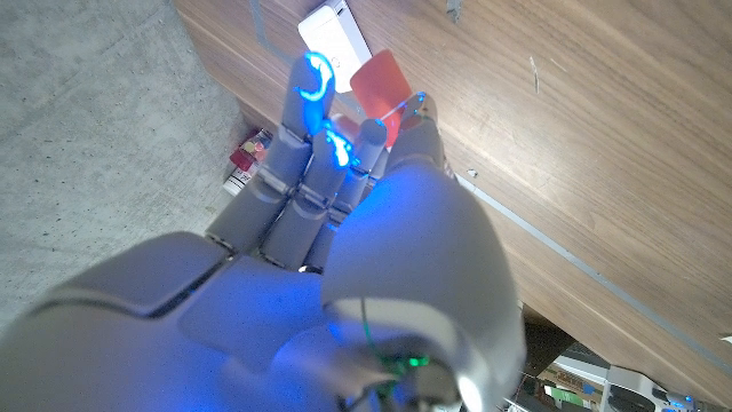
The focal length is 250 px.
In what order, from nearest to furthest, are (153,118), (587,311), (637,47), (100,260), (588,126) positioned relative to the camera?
(637,47) < (588,126) < (587,311) < (153,118) < (100,260)

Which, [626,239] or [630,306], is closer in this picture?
[626,239]

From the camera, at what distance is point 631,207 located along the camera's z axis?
0.997 feet

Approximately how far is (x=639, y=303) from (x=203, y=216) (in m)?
1.312

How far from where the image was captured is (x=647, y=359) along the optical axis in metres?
0.564

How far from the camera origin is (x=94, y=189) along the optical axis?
579 millimetres

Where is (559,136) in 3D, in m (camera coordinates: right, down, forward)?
(0.224, -0.078, 0.285)

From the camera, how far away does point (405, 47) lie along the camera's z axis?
0.303m

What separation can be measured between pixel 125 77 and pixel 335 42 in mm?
483

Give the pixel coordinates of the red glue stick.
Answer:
(381, 80)

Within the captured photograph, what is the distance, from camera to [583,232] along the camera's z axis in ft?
1.234

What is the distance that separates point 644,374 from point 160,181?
4.516 feet

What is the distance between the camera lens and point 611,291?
0.446m

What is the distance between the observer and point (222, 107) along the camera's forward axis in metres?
0.795

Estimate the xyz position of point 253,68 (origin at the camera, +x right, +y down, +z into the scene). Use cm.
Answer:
(-22.1, -27.3, 52.0)

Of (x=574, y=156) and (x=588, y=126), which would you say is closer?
(x=588, y=126)

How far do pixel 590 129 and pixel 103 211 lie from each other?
3.148 feet

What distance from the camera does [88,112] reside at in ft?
1.589
